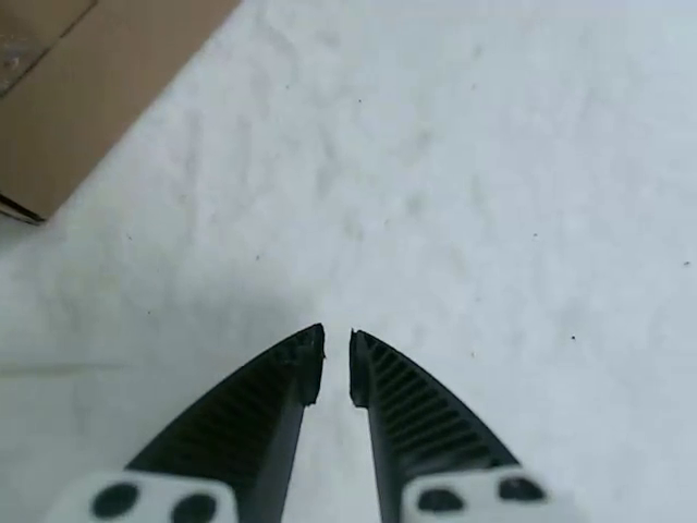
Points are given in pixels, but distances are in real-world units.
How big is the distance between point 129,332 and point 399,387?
0.096 m

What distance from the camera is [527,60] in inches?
7.83

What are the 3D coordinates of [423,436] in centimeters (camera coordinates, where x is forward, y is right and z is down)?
(9.2, 1.2, 3.3)

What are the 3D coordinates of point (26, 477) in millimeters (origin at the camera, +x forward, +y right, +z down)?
(146, -99, 64)

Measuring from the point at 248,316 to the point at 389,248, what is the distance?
54mm

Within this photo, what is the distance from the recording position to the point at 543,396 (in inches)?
6.83

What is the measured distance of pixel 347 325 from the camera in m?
0.169

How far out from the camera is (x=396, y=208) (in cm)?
17.9

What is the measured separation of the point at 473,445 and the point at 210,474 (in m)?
0.045

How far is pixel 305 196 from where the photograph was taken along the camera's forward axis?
175mm

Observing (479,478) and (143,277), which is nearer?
(479,478)

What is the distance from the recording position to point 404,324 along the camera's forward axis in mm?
172

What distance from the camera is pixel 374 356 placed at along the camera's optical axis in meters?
0.121

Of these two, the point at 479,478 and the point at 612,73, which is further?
the point at 612,73

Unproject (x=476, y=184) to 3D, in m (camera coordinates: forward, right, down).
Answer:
(0.185, 0.044, -0.029)

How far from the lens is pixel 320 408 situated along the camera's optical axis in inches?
6.37

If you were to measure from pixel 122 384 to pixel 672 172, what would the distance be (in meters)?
0.219

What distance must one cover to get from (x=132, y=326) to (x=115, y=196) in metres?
0.044

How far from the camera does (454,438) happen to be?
0.295 feet

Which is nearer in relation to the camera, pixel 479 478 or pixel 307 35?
pixel 479 478

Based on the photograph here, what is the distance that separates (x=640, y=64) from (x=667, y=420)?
144 millimetres
